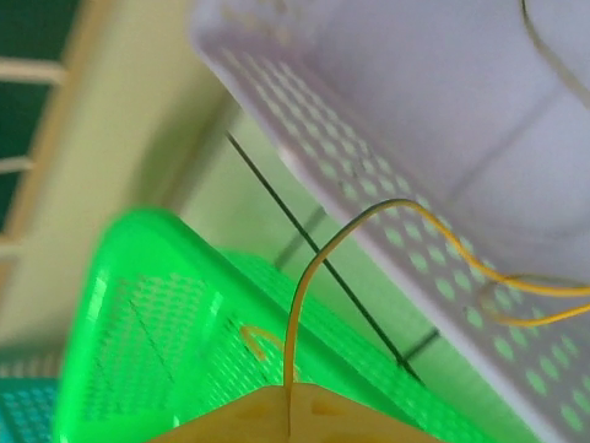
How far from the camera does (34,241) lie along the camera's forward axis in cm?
38.0

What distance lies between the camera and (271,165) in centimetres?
33.1

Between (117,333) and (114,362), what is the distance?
2.9 cm

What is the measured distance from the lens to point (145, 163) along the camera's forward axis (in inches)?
15.20

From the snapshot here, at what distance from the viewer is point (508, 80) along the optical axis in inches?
9.11

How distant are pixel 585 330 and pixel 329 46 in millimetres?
201

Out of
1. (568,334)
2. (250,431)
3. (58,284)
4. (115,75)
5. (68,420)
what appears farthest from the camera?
(58,284)

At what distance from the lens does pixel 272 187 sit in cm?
33.2

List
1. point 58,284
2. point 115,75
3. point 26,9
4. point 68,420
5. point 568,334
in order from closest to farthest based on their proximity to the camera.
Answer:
point 568,334, point 26,9, point 115,75, point 68,420, point 58,284

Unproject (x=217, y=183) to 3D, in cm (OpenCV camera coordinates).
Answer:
(-5.9, -2.9, 36.6)

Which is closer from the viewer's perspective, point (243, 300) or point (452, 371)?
point (243, 300)

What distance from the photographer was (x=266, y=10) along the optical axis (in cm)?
26.6

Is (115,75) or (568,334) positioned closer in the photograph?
(568,334)

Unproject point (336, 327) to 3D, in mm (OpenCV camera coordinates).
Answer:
(24, 61, 282)

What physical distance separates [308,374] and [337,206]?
6.9 cm

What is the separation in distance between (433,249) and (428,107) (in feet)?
0.283

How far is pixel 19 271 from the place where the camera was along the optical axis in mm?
396

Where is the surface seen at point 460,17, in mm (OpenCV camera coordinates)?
(82, -101, 244)

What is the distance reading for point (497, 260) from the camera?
0.236 m

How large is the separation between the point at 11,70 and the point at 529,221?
28.6 centimetres

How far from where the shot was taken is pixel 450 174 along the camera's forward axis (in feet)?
0.822

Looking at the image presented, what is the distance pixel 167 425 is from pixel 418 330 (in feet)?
0.793

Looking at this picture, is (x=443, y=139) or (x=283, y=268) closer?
(x=443, y=139)
